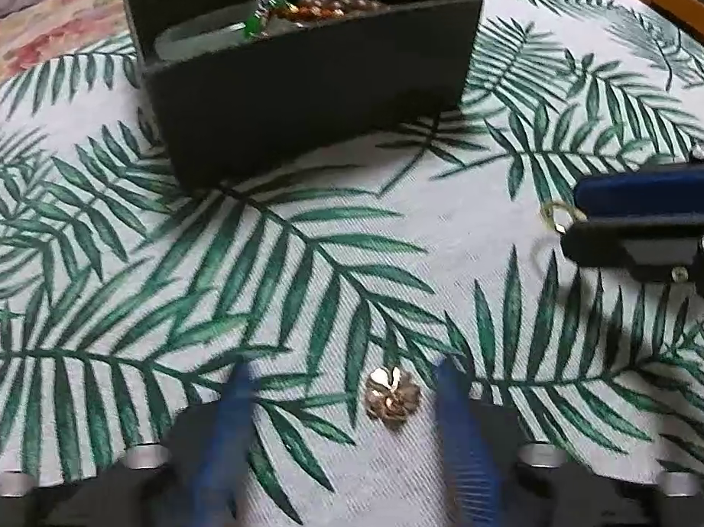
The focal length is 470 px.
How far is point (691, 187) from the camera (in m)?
0.120
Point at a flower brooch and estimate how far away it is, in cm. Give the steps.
Location: (391, 395)
Opposite edges: (364, 395), (420, 395)
Size in the image = 420 - 364 = 56 px
Physical size ≈ 1.6 cm
Depth = focal length * physical size / size in the image = 470 * 1.6 / 56 = 13.4 cm
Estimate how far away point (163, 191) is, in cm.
17.0
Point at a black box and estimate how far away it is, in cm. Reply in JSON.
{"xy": [300, 95], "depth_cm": 15.7}
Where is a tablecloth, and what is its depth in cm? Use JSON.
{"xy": [117, 263], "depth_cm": 15.1}
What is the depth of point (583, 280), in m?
0.151
